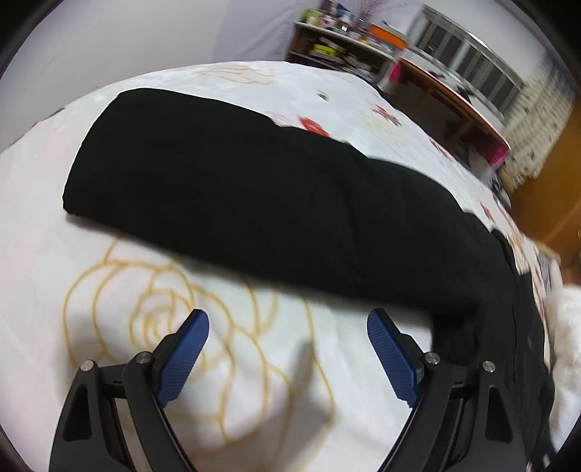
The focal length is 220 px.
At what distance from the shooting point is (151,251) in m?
0.120

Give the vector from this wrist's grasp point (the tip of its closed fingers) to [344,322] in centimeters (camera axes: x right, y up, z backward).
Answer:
(3.9, -1.5, -1.3)

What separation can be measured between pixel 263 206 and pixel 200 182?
38 mm

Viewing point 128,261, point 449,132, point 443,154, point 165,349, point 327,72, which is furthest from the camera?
point 449,132

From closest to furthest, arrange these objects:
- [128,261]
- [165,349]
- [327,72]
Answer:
[165,349] → [128,261] → [327,72]

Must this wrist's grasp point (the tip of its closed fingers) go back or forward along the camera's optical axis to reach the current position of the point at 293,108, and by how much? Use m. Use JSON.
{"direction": "forward", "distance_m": 0.151}

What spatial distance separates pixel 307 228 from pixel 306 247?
0.036 ft

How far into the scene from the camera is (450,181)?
0.467 metres

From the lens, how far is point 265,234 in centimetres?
12.0

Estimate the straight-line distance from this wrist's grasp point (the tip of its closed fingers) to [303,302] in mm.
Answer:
15

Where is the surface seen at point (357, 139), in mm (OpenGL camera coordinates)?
(118, 183, -326)

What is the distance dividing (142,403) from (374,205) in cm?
16.3

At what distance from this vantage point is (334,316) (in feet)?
0.471

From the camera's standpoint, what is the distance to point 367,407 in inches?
4.47

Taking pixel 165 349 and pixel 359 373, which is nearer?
pixel 165 349

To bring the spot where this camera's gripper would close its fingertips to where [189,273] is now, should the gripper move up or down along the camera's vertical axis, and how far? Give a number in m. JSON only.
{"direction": "up", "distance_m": 0.020}

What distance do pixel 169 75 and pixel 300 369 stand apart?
1.133 ft

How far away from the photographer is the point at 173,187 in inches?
4.33

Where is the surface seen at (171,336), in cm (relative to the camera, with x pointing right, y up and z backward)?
(-4.8, -3.6, -8.0)

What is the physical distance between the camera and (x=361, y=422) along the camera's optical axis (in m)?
0.106

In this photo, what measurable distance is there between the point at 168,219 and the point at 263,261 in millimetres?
58

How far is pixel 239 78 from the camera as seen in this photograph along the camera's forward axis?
0.253m

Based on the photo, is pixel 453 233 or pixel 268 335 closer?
pixel 268 335

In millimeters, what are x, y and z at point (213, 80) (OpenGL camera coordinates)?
(-99, 228, -224)

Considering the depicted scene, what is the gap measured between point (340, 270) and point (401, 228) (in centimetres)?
5.8

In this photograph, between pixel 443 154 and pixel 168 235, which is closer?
pixel 168 235

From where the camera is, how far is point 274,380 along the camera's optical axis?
0.358ft
